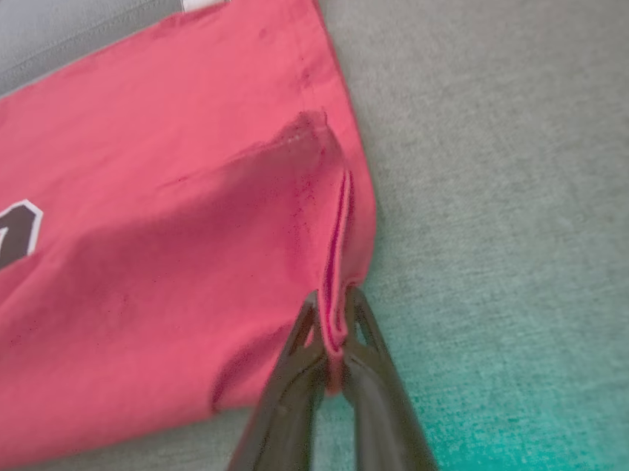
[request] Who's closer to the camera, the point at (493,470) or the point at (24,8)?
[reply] the point at (493,470)
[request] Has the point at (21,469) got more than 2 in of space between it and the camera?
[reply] yep
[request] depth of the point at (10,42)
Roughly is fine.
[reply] around 18 in
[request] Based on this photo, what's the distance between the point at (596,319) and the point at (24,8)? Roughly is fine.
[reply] around 26 in
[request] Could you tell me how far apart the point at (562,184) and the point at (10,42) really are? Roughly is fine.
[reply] around 24 in
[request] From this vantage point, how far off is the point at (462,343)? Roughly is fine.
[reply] around 4 in
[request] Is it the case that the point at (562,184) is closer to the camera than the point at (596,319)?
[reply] nope
